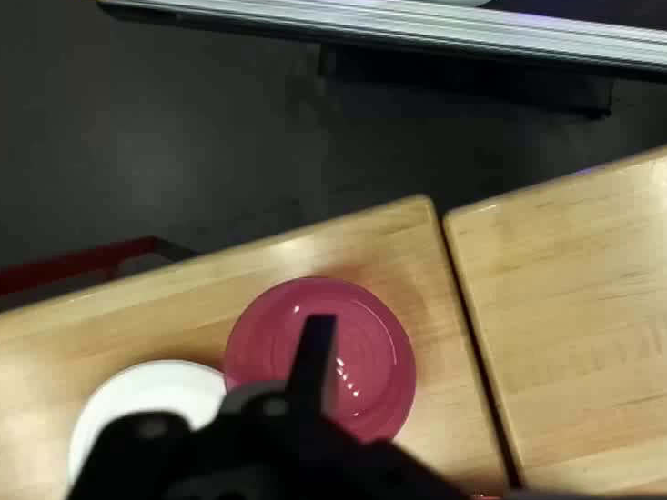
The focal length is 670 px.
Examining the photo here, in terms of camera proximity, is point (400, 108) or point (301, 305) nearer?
point (301, 305)

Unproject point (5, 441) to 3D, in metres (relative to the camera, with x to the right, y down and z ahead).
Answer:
(-0.232, 0.137, 0.500)

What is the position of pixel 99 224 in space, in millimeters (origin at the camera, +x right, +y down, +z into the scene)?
(-522, -57, 1571)

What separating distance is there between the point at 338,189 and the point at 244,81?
12.33 inches

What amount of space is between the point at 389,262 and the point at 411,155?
100.7 centimetres

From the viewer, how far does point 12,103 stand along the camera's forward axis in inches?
63.48

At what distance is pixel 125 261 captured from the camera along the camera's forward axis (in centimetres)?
136.1

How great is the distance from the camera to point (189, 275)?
0.47 m

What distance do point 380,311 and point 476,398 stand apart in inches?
3.41

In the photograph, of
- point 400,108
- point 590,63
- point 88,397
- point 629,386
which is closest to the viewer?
point 629,386

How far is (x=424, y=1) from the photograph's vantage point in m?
0.56

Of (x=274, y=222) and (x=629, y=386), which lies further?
(x=274, y=222)

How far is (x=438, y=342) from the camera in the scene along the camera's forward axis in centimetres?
43.8

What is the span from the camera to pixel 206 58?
1508 millimetres

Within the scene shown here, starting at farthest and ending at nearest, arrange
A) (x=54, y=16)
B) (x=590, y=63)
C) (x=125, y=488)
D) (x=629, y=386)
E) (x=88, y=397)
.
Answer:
(x=54, y=16)
(x=590, y=63)
(x=88, y=397)
(x=629, y=386)
(x=125, y=488)

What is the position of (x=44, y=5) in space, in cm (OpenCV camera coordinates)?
(-64.0, -54.5, 158.6)

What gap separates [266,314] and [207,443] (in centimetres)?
31.9

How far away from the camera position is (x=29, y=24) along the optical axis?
62.80 inches

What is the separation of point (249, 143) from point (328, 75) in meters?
0.23

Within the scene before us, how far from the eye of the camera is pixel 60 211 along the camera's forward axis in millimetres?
1593

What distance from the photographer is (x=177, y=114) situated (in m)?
1.53

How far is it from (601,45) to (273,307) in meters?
0.34

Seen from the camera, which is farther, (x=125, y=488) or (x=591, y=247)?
(x=591, y=247)
